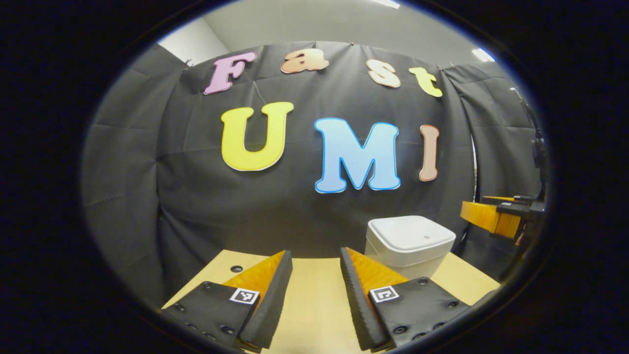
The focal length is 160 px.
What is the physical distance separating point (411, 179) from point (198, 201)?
3.435 feet

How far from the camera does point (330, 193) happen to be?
0.643 metres

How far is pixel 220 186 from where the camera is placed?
629 mm

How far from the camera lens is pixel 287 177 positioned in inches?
25.17

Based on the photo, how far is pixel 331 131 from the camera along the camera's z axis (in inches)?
24.56

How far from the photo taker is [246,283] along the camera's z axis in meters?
0.078

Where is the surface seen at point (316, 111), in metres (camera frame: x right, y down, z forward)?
(0.006, -0.359, 0.630)

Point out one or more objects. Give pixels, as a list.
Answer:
- bin [410, 246]

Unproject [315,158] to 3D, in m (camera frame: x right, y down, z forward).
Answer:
(0.004, -0.118, 0.638)

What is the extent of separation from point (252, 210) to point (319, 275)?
1.403 feet

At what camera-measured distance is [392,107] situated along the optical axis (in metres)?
0.622

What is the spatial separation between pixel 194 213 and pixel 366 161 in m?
0.895

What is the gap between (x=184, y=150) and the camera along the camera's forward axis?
60.9 cm

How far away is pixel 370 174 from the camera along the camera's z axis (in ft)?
2.094

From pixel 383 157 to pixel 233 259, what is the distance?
34.88 inches
